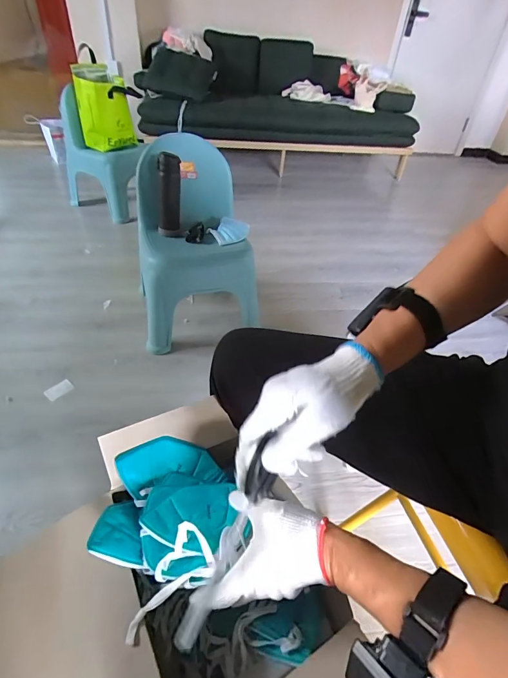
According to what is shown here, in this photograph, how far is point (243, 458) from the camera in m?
0.328

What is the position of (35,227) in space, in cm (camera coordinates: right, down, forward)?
(-108.8, -55.4, 178.9)

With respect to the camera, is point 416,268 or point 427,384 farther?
point 416,268

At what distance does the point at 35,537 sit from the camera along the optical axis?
2.470ft

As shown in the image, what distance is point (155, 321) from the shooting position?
3.712 ft

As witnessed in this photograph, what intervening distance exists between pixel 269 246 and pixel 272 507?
1633mm

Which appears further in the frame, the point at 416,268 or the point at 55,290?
the point at 416,268

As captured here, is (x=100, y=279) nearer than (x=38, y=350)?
No

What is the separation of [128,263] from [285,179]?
157.9 centimetres

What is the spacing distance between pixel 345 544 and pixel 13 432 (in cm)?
94.6

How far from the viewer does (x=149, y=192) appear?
1.156 m

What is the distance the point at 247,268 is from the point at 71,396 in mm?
641

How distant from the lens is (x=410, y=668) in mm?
243

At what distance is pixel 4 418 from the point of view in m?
0.972

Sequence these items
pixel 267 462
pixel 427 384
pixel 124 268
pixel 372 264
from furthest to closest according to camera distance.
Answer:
pixel 372 264, pixel 124 268, pixel 427 384, pixel 267 462

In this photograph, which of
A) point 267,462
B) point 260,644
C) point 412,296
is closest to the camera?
point 267,462

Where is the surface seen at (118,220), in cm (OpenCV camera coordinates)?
(-74.8, -65.5, 198.8)

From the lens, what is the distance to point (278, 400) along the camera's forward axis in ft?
1.103

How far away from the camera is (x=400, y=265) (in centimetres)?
195.6

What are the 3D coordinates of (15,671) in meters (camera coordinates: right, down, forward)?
(-0.243, 0.338, 0.366)

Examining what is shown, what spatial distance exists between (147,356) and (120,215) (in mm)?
1168

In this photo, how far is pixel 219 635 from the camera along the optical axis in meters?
0.428

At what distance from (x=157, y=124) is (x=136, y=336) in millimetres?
1883
